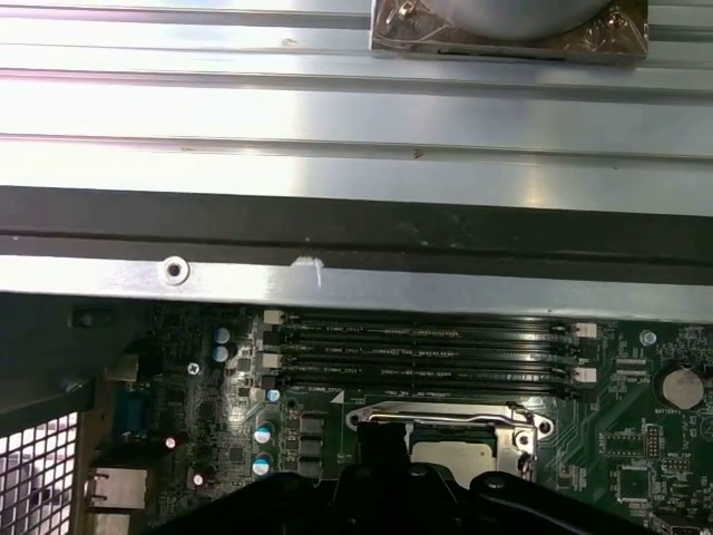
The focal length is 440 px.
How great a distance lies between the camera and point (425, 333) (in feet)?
0.725

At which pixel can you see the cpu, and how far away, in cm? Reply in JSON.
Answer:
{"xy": [451, 449], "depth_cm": 21.0}

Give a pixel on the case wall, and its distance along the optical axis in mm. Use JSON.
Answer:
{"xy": [357, 223], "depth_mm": 75}

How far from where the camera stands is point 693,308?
0.247ft

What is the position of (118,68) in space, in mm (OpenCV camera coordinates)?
(-139, -120, 258)

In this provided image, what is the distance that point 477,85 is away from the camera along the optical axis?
0.849ft

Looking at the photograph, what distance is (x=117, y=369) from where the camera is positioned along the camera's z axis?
0.197 m

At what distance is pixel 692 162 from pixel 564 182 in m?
0.075

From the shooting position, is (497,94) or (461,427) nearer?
(461,427)

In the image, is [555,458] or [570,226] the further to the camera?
[555,458]

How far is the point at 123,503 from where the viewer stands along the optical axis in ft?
0.617

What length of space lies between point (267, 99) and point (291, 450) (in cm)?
19.4

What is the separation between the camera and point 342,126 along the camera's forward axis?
25.8 cm

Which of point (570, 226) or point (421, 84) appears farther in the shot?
point (421, 84)

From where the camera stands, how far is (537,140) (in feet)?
0.840

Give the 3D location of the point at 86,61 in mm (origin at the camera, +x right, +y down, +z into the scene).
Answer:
(-158, -124, 258)

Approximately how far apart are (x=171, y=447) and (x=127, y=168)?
157 millimetres

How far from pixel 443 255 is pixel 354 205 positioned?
0.017 meters

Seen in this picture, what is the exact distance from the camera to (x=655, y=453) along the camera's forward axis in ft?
0.713
